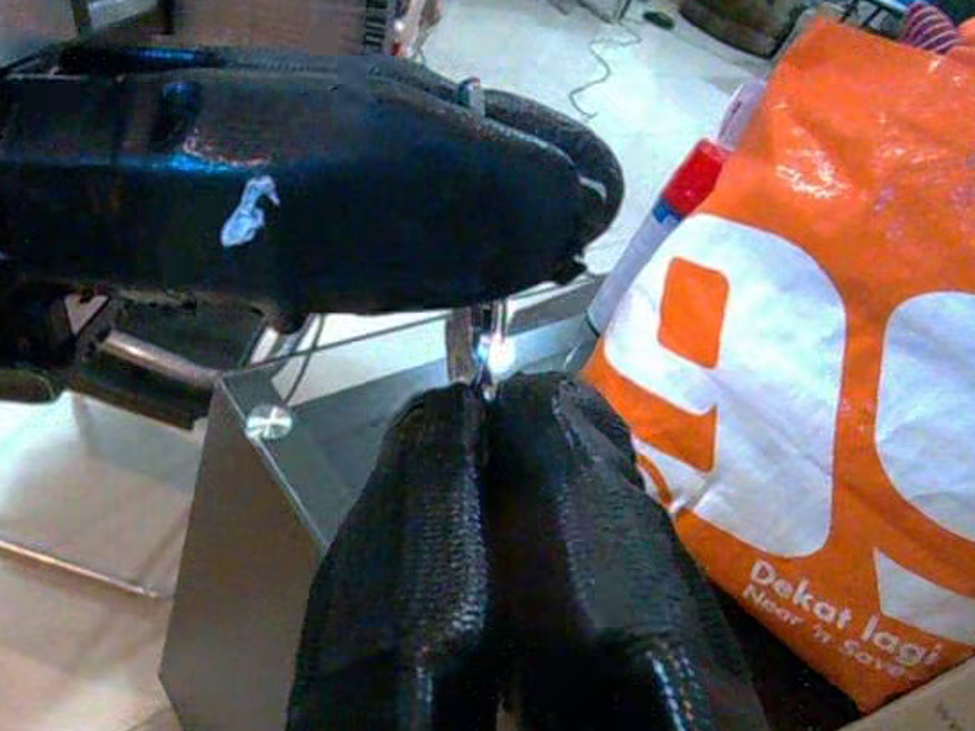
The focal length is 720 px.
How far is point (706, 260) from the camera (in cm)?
45.3
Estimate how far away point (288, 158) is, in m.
0.067
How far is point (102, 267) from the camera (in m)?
0.077
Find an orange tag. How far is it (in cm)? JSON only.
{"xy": [793, 360], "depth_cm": 40.8}
